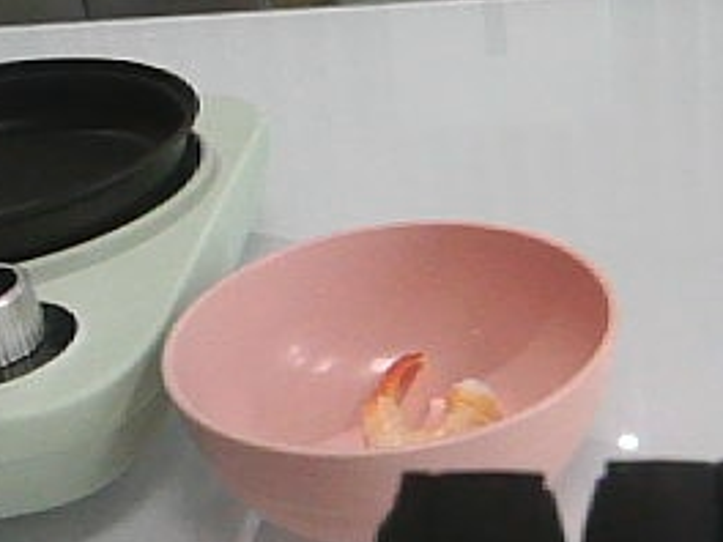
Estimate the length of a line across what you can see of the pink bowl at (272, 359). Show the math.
Real size ≈ 12.6 cm
Edge pixels: (198, 442), (610, 294)
Size in pixels = √((610 - 198)² + (442 - 294)²) = 438 px
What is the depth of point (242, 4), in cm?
171.8
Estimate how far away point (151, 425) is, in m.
0.402
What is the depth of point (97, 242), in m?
0.455
